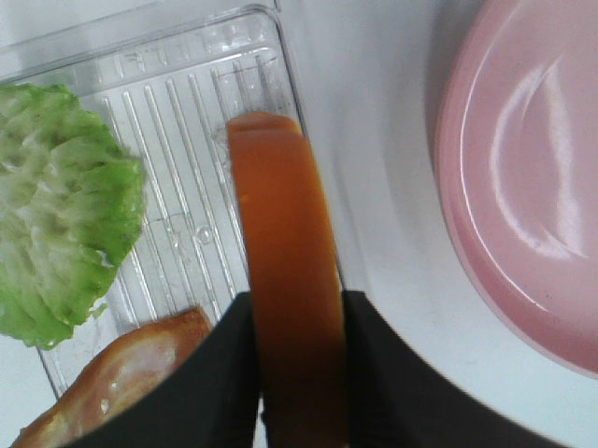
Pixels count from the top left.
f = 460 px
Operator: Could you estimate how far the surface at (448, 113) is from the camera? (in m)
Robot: 0.189
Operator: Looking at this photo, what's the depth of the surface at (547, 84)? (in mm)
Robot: 203
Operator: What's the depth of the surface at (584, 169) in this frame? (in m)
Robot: 0.210
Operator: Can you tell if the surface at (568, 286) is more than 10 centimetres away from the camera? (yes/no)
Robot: yes
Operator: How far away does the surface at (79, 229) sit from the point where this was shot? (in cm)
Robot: 21.4
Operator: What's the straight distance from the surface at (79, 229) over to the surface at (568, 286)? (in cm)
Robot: 23.0
